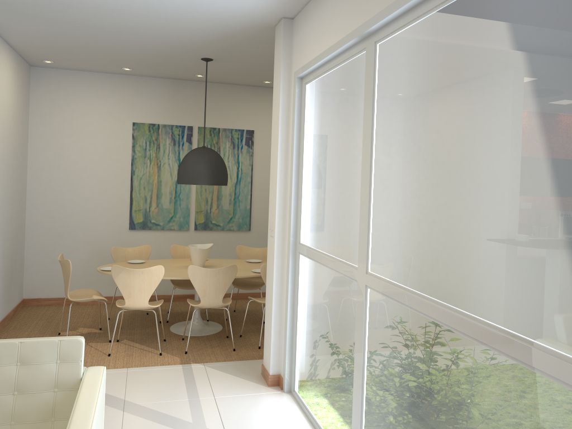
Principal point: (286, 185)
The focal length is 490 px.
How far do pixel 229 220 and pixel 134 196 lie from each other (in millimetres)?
1387

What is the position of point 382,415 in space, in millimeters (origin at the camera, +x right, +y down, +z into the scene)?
(513, 1221, 2618)

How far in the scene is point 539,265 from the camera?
1617 mm

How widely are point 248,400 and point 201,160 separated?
2.69m

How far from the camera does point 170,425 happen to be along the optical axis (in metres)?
3.53

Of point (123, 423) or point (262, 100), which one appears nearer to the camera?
point (123, 423)

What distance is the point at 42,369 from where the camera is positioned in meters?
2.47

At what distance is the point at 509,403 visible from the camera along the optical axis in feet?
5.67

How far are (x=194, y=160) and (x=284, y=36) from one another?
1986mm

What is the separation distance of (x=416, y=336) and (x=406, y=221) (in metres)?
0.55

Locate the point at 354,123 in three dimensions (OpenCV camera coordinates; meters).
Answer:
(0.43, -0.39, 3.11)

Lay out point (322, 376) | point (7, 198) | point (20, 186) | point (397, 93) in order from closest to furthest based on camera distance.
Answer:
point (397, 93) < point (322, 376) < point (7, 198) < point (20, 186)

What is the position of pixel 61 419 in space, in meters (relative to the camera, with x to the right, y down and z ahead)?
(-1.11, 1.16, 2.44)

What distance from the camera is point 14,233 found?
6014 millimetres

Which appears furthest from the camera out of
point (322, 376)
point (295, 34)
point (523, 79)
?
point (295, 34)

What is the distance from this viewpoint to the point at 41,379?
96.8 inches

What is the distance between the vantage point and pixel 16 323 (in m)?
5.81

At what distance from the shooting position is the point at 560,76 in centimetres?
156

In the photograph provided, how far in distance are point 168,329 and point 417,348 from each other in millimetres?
4127

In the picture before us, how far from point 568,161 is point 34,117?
21.8 ft

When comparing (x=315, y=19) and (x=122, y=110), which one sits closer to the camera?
(x=315, y=19)

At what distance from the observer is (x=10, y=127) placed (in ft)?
18.7

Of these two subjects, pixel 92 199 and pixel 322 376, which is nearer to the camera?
pixel 322 376
